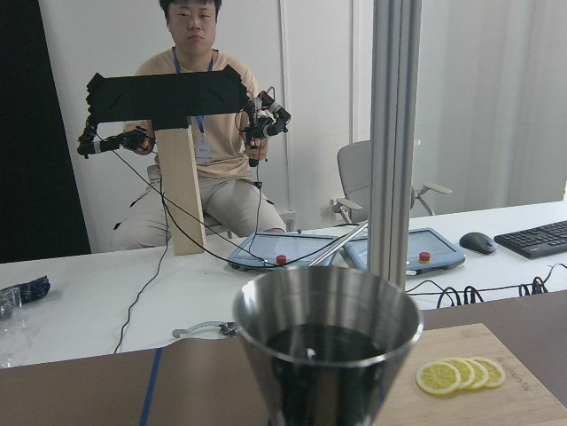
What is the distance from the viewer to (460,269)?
1109 mm

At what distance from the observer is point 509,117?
2424 mm

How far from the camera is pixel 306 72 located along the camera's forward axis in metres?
2.485

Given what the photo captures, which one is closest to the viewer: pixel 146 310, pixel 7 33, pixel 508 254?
pixel 146 310

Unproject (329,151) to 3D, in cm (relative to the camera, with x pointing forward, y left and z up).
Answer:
(267.3, -29.3, 41.5)

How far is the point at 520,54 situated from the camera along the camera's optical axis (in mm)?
2312

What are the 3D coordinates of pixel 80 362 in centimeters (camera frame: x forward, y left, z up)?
(68.4, 33.9, -24.5)

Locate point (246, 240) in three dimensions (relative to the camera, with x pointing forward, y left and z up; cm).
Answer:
(131.1, 11.8, -8.1)

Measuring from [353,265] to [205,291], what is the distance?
412 mm

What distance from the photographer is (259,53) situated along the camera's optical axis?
7.902 ft

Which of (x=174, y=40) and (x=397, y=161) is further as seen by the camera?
(x=174, y=40)

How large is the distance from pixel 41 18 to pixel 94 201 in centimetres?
100.4

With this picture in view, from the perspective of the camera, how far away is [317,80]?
2.510 m

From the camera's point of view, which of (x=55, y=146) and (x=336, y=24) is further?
(x=336, y=24)

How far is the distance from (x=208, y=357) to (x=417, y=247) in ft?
2.411

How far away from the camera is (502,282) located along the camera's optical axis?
1.036m

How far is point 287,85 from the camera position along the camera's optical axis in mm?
2494

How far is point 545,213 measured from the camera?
4.775 ft

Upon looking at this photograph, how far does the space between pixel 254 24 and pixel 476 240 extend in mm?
1783

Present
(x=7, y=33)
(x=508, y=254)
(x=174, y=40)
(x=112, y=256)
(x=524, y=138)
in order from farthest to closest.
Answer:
1. (x=524, y=138)
2. (x=7, y=33)
3. (x=174, y=40)
4. (x=112, y=256)
5. (x=508, y=254)

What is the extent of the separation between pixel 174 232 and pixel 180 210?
0.072 m

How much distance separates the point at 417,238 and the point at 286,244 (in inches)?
15.65

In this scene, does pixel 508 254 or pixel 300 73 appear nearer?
pixel 508 254
